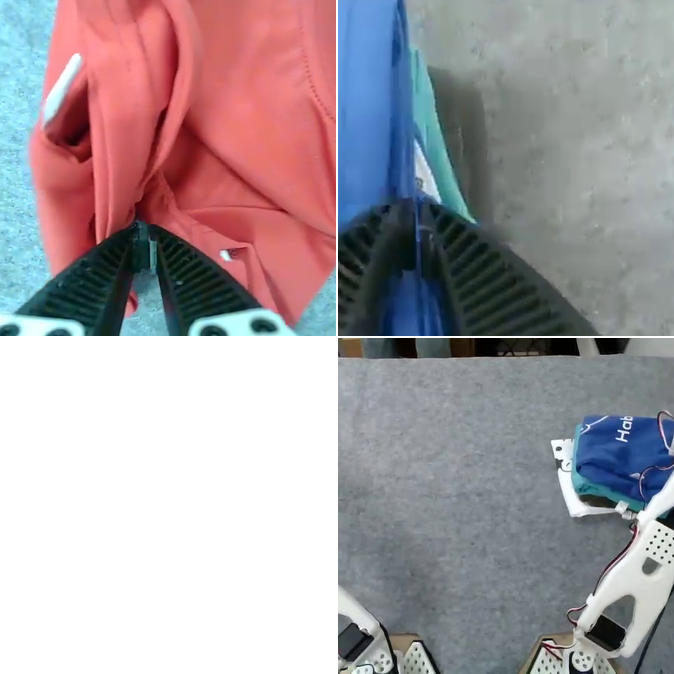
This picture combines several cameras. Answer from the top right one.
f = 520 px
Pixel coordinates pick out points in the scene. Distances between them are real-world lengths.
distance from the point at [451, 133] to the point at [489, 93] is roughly 2.1 centimeters
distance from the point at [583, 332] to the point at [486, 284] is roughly 2.0 centimeters
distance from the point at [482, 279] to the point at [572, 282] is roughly 10.6 centimeters
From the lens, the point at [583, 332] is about 9.4 centimeters away.
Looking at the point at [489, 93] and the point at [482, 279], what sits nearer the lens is the point at [482, 279].
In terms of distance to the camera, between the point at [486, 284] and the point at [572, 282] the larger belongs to the point at [572, 282].
